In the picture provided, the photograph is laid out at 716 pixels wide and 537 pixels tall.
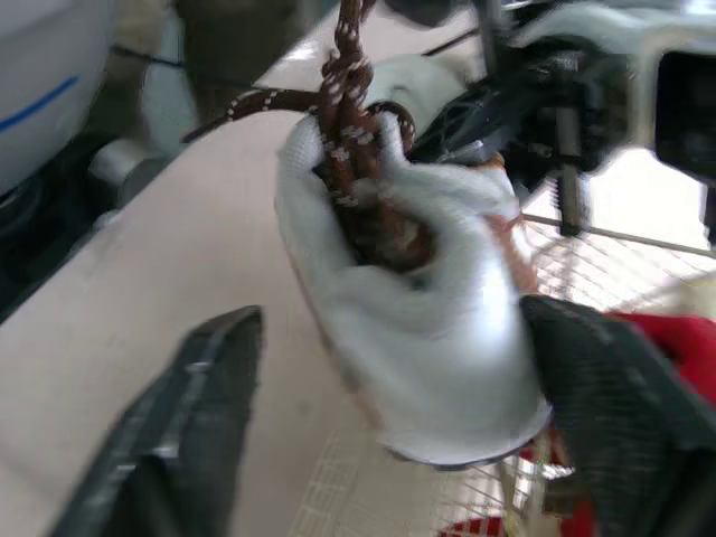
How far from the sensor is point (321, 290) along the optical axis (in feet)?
0.334

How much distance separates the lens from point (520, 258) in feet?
0.375

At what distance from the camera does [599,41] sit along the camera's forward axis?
0.152 m

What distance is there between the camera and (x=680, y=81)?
0.145 metres

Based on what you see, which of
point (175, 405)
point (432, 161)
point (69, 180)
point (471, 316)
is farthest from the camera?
point (69, 180)

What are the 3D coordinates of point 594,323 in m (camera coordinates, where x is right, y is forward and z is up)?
(0.041, 0.076, -0.009)

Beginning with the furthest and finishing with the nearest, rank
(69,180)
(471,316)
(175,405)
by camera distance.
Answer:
(69,180), (471,316), (175,405)

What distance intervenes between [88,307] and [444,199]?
256 mm

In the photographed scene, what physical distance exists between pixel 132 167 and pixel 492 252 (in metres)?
0.446

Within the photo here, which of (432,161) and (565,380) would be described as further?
(432,161)

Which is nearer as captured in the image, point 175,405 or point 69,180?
point 175,405

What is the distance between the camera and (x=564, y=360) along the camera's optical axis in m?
0.082

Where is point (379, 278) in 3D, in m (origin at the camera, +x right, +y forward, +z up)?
(0.005, 0.098, -0.002)

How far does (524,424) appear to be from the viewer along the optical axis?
93 mm

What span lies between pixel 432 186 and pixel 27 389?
0.853 feet

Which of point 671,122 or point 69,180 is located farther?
point 69,180

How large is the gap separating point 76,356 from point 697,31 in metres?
0.326

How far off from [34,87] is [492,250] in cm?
26.2

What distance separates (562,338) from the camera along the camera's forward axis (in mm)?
82

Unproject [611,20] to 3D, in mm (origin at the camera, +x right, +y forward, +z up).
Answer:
(88, 151, 88)

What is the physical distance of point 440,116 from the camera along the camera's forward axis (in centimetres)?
14.4

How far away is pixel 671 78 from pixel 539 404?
0.126 metres

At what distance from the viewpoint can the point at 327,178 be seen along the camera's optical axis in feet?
0.351
